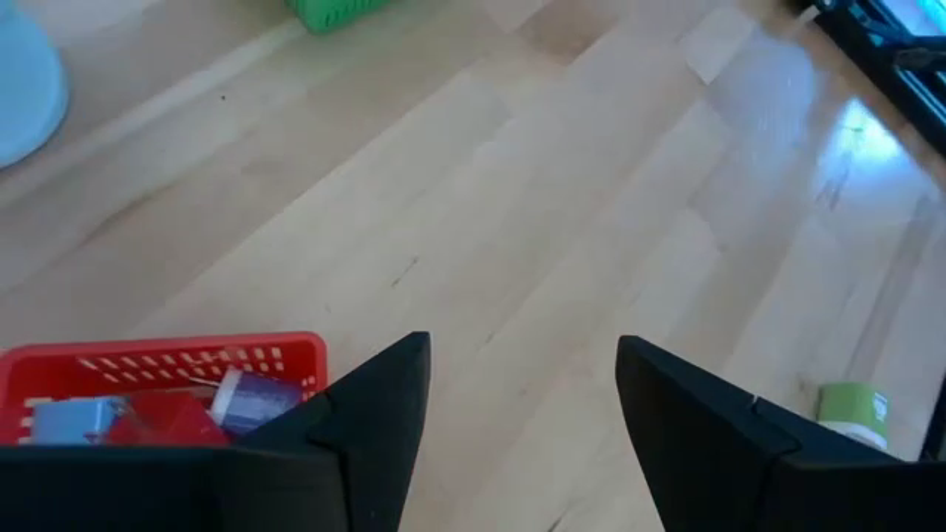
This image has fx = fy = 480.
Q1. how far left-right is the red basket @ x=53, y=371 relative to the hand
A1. Left: 172 millimeters.

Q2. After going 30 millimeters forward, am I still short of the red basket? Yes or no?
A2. Yes.

